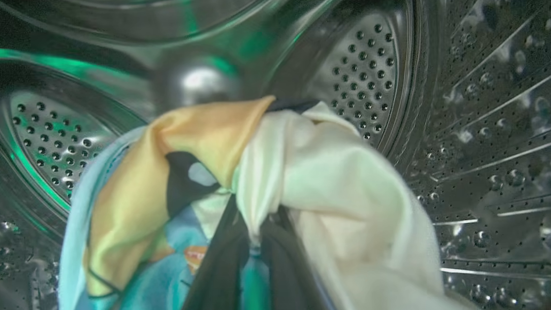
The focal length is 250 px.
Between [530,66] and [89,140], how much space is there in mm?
443

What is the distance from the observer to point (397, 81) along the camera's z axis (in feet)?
1.040

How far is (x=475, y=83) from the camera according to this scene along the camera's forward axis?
9.69 inches

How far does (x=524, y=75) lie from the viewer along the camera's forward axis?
0.668 feet

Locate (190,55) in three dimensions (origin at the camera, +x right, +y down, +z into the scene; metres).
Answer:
(-0.094, -0.110, 0.269)

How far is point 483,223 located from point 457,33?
7.34 inches

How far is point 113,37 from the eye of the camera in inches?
9.63

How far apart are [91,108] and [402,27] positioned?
1.223 feet

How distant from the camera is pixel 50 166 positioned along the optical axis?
28.9 cm

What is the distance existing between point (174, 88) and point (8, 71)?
172mm

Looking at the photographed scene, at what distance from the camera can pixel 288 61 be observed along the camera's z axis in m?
0.297

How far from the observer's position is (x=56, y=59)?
245 mm

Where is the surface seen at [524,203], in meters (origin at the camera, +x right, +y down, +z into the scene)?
(0.196, 0.038, 0.202)

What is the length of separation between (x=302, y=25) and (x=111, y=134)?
260 mm

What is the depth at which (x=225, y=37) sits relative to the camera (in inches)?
10.48

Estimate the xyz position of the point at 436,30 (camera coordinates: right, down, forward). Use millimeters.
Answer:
(175, -135, 275)

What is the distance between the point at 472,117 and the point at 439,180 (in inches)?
2.94

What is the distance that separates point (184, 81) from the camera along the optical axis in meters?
0.281
